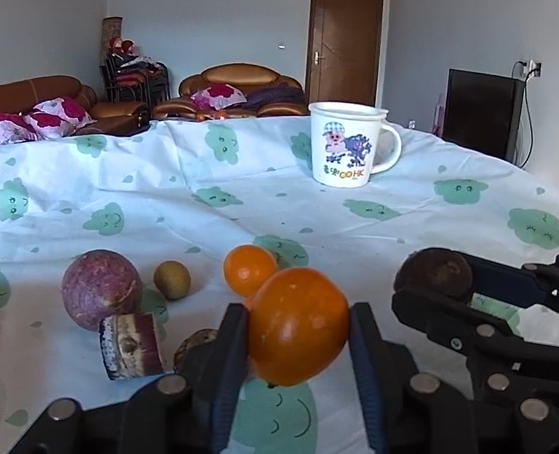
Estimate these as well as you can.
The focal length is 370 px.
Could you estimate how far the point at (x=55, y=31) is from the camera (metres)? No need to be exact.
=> 2.88 m
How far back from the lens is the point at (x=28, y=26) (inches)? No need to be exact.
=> 97 in
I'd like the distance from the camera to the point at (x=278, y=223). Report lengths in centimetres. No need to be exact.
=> 35 cm
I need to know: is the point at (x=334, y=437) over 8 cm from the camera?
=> yes
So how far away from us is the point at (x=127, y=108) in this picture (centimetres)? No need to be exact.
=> 325 cm
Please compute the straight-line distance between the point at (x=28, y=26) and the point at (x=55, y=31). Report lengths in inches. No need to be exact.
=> 17 in
